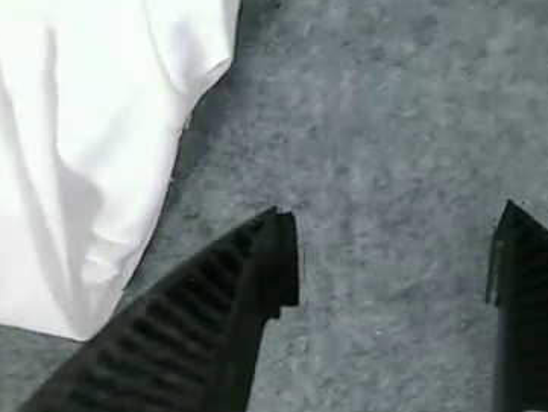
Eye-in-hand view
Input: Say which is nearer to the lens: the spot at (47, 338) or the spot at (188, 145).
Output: The spot at (188, 145)
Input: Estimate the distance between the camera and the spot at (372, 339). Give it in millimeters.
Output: 221 mm
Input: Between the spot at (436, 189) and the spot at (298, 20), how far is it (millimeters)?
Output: 63 mm
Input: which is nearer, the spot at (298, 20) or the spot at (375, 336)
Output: The spot at (298, 20)
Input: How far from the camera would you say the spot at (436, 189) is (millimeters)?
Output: 198 mm
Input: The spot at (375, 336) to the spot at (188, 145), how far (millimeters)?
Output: 84 mm
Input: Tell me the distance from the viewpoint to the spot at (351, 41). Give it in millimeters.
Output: 183 mm
